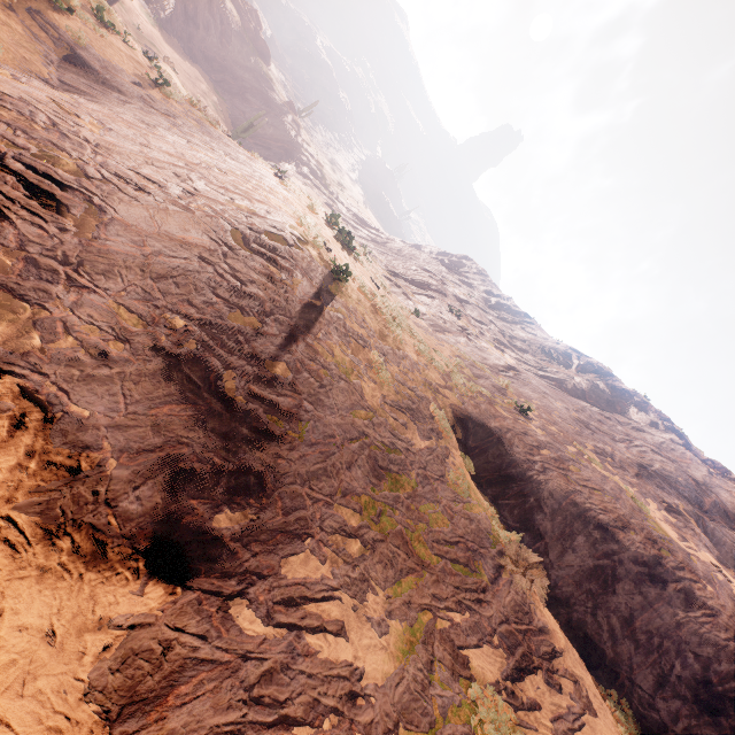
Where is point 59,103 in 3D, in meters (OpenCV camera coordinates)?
(-5.44, -4.65, 6.49)

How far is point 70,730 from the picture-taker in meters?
2.88

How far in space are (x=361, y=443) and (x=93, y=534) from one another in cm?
422

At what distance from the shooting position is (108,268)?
16.6ft

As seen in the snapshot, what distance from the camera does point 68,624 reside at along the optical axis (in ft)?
11.0

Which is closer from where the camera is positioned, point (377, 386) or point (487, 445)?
point (377, 386)

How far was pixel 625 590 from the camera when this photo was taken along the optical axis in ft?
31.2

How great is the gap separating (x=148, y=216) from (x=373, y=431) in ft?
18.0

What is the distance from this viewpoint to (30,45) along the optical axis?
358 inches

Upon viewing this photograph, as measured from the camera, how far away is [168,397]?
495 cm

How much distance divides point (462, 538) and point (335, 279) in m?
6.33

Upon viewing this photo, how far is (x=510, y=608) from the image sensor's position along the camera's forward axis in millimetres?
6746

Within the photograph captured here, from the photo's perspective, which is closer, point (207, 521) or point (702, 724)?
point (207, 521)

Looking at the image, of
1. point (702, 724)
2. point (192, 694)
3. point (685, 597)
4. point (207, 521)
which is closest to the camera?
point (192, 694)

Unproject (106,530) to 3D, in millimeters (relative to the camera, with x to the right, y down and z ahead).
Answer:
(-2767, 1721, 3893)

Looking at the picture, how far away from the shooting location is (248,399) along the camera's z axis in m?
5.73

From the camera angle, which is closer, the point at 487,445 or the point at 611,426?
the point at 487,445

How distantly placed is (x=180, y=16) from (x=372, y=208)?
4135cm

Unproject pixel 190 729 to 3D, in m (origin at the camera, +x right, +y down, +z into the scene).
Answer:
(-1.56, 3.18, 3.23)

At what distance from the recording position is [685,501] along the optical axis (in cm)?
1852

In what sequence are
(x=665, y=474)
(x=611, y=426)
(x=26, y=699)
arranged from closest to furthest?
1. (x=26, y=699)
2. (x=665, y=474)
3. (x=611, y=426)

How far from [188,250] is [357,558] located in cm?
567

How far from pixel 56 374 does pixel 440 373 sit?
982cm
